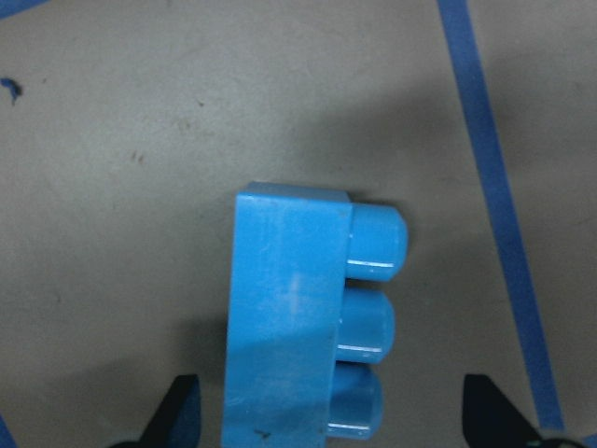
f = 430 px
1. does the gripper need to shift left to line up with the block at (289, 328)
yep
